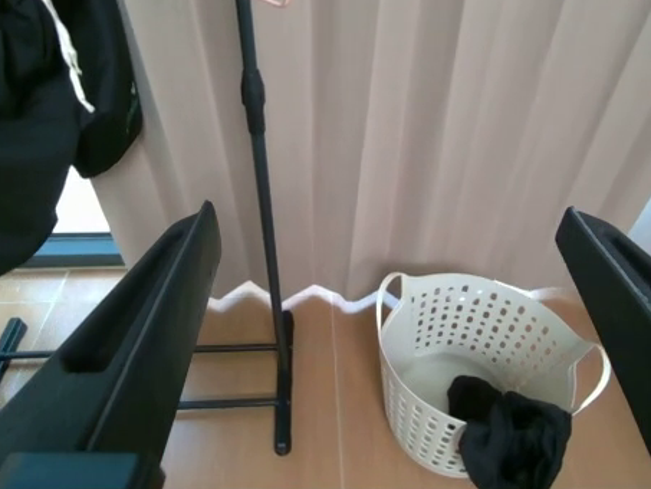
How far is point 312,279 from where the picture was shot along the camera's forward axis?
140.7cm

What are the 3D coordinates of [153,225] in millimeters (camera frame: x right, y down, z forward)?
(-448, -49, 1233)

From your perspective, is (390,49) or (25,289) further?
(25,289)

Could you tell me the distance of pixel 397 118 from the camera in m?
1.003

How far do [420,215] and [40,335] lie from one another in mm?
1093

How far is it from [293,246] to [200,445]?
1.804 ft

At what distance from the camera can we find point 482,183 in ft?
3.676

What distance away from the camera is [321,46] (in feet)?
2.942

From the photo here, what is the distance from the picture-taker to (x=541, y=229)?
4.052ft

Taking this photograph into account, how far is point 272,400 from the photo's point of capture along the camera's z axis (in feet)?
3.914

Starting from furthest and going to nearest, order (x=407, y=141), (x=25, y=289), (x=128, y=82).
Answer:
(x=25, y=289) → (x=407, y=141) → (x=128, y=82)

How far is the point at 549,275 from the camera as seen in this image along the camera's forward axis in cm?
137.6

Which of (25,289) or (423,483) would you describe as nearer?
(423,483)

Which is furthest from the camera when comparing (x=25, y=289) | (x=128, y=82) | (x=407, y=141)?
(x=25, y=289)

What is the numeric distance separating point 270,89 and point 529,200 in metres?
0.701

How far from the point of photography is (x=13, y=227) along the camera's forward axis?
0.723 meters

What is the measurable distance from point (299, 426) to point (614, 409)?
83.3cm

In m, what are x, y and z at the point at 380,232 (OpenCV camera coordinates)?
(0.148, -0.031, 1.239)

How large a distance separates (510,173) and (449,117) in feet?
0.779

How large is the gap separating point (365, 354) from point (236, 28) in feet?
2.916

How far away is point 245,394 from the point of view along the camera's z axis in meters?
1.218

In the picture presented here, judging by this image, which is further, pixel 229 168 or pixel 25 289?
pixel 25 289

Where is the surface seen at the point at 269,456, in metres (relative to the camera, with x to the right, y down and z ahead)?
(-0.133, 0.508, 1.104)
